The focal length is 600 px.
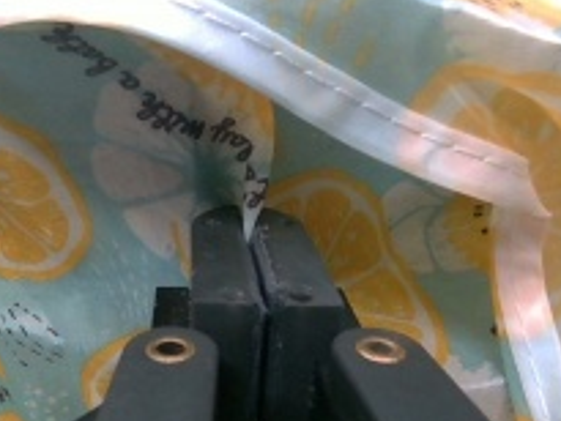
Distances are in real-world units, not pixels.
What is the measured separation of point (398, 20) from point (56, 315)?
87mm

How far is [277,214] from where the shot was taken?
11.1 cm

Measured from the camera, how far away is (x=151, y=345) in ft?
0.227

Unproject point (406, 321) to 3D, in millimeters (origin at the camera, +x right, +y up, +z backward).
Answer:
(24, -22, -123)

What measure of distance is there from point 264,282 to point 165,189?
0.036 m

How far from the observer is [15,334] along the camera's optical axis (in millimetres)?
120

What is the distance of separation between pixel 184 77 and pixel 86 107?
1.9 centimetres

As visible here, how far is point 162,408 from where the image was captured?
0.059 m

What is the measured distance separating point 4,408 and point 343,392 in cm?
9.2

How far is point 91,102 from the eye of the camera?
98 millimetres

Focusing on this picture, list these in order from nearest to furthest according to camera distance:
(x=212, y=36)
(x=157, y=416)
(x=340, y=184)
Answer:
(x=157, y=416)
(x=212, y=36)
(x=340, y=184)

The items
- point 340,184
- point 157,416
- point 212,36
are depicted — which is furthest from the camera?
point 340,184

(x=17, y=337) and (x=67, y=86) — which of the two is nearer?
(x=67, y=86)

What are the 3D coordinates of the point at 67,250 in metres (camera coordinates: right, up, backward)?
(-0.043, -0.008, -0.115)

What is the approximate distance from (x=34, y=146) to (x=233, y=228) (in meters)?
0.040

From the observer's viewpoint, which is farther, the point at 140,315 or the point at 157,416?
the point at 140,315

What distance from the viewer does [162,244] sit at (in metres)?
0.115

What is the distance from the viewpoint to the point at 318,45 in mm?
85

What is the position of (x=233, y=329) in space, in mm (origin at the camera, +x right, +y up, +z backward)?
(-6, -15, -77)

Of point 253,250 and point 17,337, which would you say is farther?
point 17,337

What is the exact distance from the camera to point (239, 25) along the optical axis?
3.16 inches

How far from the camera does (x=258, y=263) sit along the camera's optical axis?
0.090 meters

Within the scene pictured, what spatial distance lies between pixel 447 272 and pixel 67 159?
0.075m
